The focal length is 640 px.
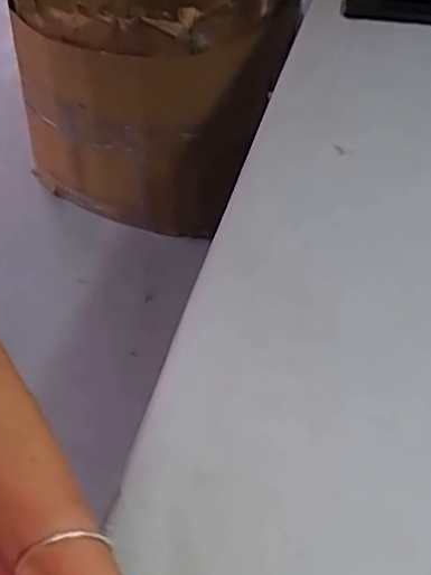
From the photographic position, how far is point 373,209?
0.740m

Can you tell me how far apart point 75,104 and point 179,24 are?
0.365m

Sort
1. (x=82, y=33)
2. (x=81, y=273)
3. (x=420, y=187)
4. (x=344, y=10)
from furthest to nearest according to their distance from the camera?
1. (x=81, y=273)
2. (x=82, y=33)
3. (x=344, y=10)
4. (x=420, y=187)

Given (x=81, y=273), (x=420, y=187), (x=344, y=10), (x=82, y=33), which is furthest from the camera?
(x=81, y=273)

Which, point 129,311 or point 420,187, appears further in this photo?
point 129,311

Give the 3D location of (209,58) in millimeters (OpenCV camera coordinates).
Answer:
(-12, -503, 1381)

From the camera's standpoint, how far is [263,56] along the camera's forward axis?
1.313 m

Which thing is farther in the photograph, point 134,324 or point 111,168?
point 111,168

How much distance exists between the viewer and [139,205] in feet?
5.507

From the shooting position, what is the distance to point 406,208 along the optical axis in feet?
2.371

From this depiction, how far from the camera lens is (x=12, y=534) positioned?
0.360 meters

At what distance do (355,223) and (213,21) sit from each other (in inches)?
32.71

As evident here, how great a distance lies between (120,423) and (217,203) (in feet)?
1.929

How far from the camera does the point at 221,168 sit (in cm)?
153.9

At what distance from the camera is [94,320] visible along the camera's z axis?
150.6 cm

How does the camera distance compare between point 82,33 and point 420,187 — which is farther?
point 82,33

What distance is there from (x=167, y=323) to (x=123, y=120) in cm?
51.9

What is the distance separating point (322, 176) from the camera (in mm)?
766

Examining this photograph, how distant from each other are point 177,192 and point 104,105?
28.2 centimetres

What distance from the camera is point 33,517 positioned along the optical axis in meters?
0.361

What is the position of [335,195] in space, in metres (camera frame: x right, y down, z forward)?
(0.140, -0.109, 0.753)

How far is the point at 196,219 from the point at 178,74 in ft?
1.247

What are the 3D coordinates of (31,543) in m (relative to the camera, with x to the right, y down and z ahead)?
(-0.103, 0.143, 0.358)
